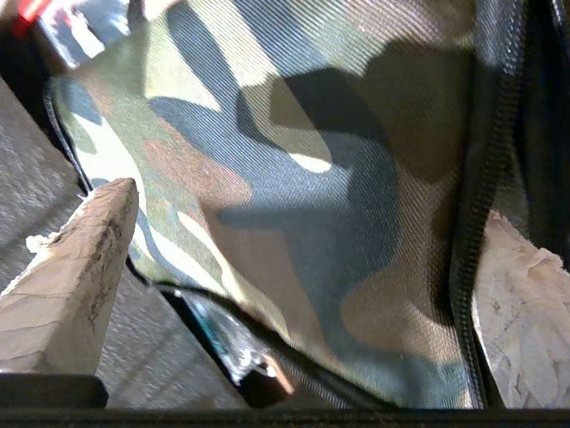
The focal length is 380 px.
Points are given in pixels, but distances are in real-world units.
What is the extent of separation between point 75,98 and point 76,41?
0.356m

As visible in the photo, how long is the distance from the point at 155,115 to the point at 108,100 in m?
0.040

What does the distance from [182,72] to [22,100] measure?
52.1cm

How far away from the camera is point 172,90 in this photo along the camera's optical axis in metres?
0.170

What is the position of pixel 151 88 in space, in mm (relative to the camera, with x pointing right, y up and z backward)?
(-64, 60, -178)

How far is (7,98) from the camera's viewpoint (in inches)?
19.51

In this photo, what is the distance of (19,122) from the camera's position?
0.505 metres

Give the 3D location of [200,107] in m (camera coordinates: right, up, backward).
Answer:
(-0.036, 0.045, -0.162)

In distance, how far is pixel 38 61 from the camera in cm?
57.0

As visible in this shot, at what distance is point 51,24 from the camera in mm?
506

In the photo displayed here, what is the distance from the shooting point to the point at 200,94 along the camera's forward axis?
0.520 ft

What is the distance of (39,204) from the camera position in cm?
52.7

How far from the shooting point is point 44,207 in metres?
0.533

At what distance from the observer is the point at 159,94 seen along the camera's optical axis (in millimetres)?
177

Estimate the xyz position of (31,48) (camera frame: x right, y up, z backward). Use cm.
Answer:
(-39.7, 25.8, -56.1)
